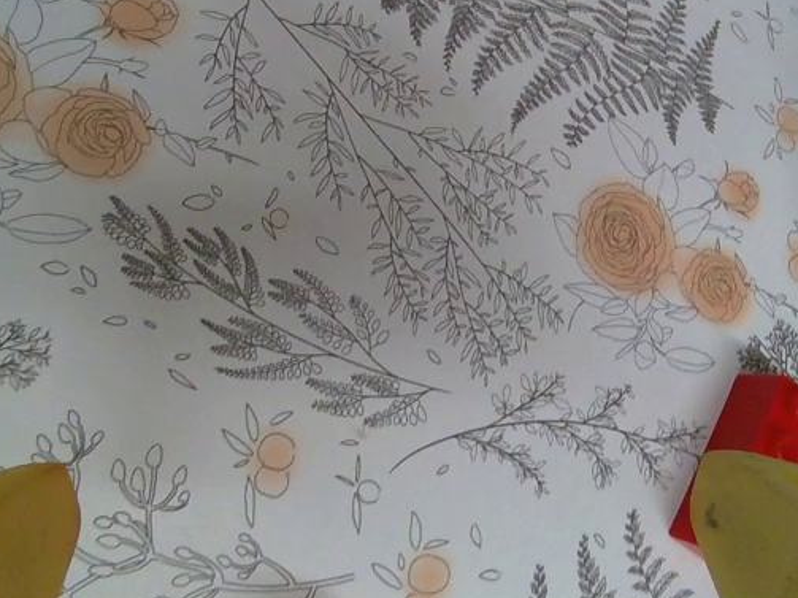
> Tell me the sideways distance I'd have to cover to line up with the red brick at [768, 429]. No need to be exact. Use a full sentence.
Lining my fingers up with the red brick at [768, 429] takes a sideways move of 0.13 metres to the right.
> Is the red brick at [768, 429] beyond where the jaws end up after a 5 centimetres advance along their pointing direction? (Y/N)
Y
